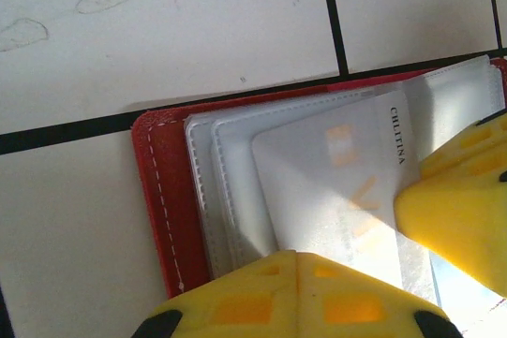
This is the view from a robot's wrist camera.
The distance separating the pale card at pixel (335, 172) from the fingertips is 2.8 cm.
